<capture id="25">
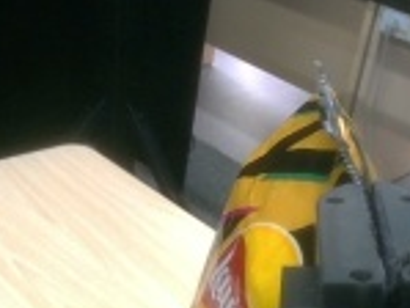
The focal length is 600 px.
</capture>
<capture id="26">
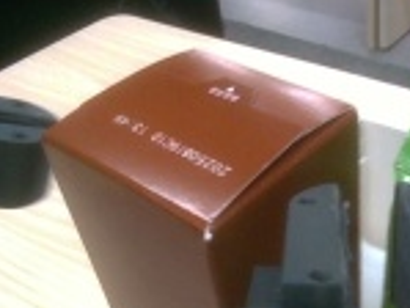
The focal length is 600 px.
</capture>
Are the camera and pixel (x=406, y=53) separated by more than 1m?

Yes.

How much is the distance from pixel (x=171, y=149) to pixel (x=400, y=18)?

1.79m.

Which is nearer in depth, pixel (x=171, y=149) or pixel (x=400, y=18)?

Pixel (x=171, y=149).

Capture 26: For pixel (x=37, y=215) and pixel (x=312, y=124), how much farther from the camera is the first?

0.30m.

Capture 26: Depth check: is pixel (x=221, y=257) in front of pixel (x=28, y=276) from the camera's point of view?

Yes.

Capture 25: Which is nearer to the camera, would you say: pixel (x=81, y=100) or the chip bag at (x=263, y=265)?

The chip bag at (x=263, y=265).

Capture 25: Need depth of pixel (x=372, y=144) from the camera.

1.82m.

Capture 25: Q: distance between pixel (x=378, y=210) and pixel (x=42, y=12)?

1.44m.

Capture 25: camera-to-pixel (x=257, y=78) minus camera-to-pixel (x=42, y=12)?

1.43m.

